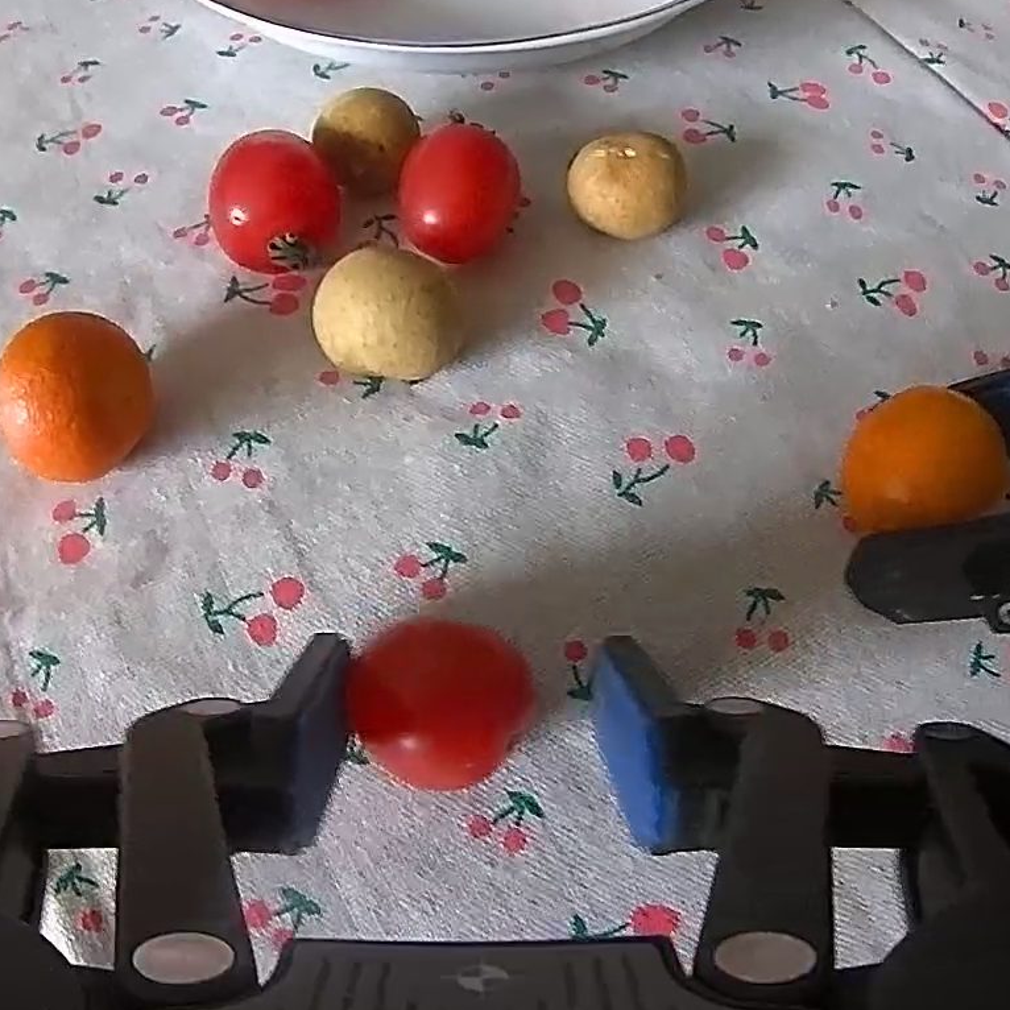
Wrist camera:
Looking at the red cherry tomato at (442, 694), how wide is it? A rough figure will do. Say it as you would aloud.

One inch

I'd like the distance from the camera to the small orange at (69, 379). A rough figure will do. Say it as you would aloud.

Seven inches

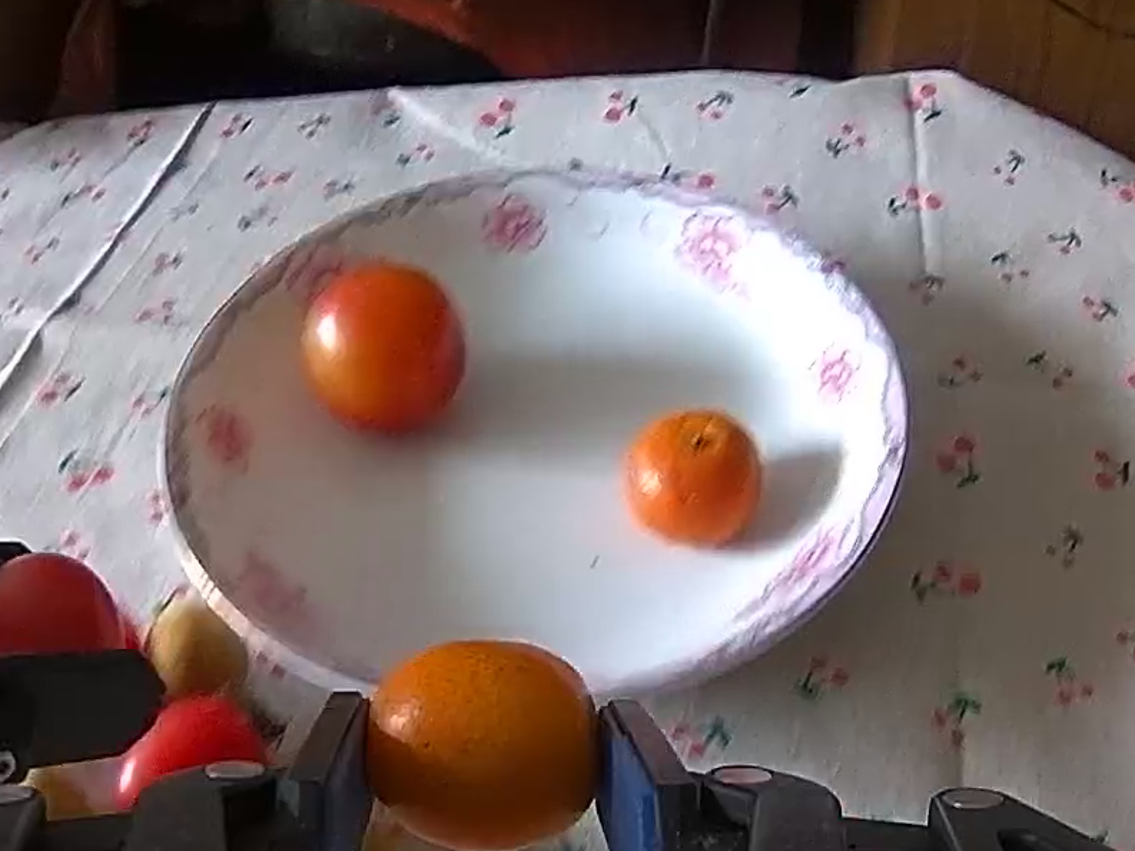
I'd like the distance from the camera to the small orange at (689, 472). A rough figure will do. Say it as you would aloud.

Nine inches

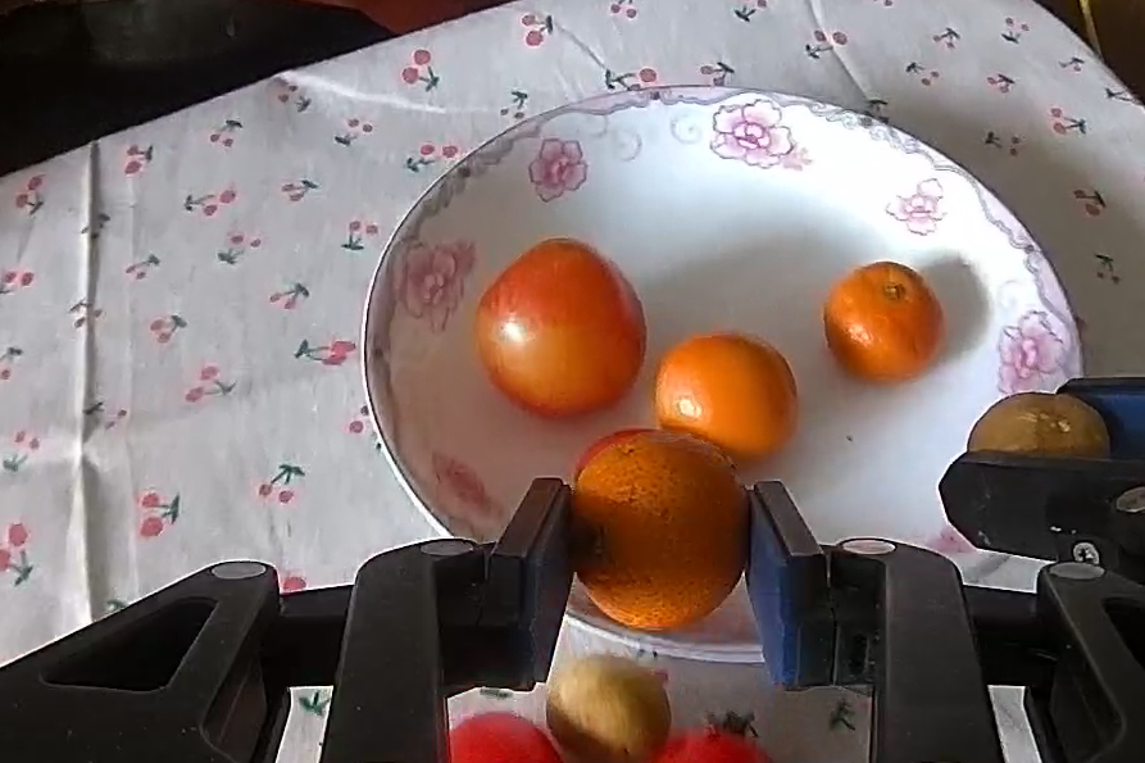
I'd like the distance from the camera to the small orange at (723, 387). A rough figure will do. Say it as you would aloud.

Nine inches

